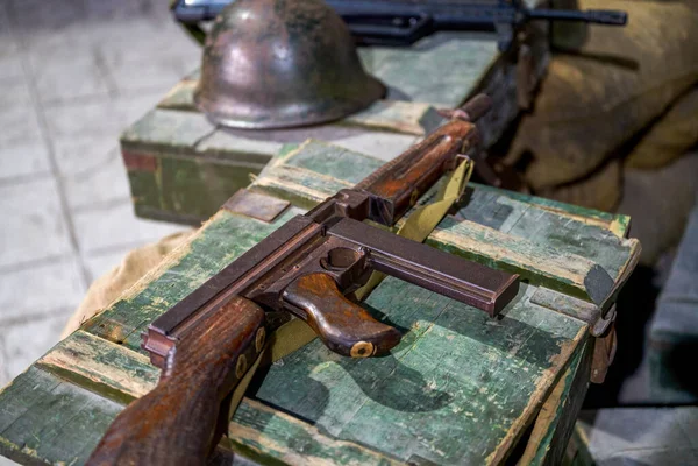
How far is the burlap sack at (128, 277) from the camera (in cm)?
197.6
